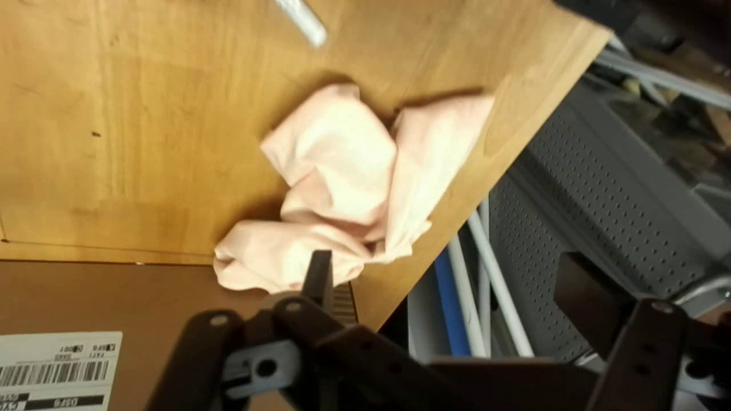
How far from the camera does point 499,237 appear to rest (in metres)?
1.185

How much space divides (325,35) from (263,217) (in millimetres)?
208

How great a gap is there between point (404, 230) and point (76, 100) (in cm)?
27.5

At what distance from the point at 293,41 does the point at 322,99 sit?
0.152 ft

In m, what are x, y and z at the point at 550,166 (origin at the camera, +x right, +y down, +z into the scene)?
(0.514, -0.117, 1.175)

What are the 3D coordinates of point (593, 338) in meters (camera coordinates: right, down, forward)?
(0.073, 0.042, 0.135)

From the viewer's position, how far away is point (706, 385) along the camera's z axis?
113 millimetres

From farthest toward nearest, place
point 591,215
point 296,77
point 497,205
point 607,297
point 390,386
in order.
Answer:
point 497,205, point 591,215, point 296,77, point 607,297, point 390,386

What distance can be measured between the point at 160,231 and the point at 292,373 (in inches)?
14.45

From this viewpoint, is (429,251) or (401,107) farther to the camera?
(429,251)

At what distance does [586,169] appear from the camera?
108.4cm

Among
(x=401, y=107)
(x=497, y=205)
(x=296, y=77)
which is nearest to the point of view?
(x=296, y=77)

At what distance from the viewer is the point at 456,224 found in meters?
0.513

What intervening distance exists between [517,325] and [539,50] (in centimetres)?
85.6

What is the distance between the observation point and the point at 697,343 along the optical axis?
4.34 inches

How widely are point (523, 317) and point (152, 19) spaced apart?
1.079m

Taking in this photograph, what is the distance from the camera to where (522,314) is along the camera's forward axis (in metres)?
1.110

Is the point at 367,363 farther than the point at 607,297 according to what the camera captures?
No

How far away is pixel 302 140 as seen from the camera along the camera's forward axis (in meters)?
0.332

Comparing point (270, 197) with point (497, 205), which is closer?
point (270, 197)

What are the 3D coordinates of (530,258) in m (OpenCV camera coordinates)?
(0.431, 0.133, 1.107)

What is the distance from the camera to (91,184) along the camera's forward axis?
1.212ft

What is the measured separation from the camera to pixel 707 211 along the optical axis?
831mm
